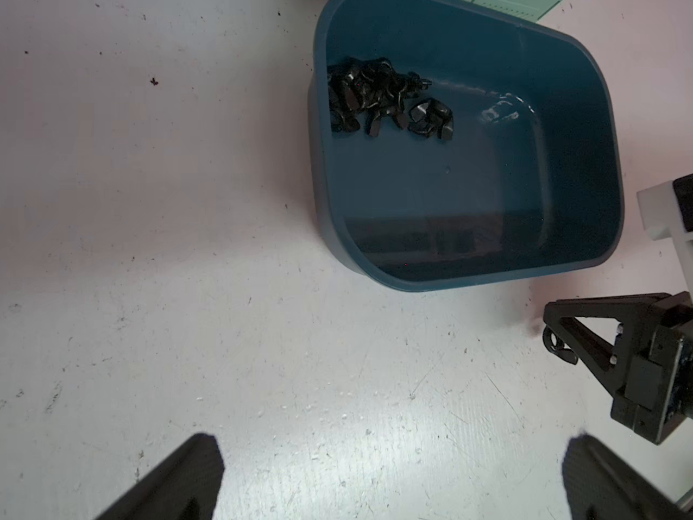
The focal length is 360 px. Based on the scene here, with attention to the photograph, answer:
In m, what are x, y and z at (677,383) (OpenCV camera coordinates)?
(0.197, 0.069, 0.195)

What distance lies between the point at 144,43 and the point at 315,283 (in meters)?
0.16

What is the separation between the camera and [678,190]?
190mm

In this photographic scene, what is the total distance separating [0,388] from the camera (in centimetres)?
18.8

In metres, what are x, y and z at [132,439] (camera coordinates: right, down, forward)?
(-0.107, 0.086, 0.203)

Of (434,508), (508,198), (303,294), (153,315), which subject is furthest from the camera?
(508,198)

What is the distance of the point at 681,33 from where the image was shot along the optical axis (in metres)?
0.44

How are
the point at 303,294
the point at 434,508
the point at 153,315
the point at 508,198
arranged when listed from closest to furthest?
the point at 153,315 < the point at 303,294 < the point at 434,508 < the point at 508,198

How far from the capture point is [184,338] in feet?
0.70

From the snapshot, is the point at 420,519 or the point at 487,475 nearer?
the point at 420,519

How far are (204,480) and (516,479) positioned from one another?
282 mm

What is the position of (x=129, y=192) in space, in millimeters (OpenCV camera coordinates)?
(-114, -34, 209)

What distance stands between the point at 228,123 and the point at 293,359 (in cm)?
14.0

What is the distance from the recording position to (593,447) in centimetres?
8.0

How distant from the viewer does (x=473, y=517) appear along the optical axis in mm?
270

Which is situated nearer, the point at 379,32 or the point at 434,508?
the point at 379,32

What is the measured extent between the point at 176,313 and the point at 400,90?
199 millimetres

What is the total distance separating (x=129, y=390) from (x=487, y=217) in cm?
26.3

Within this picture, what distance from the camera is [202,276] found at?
8.61 inches

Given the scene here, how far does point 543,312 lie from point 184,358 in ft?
0.85

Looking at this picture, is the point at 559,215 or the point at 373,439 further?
the point at 559,215

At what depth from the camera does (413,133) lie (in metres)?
0.27

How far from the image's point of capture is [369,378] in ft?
0.82
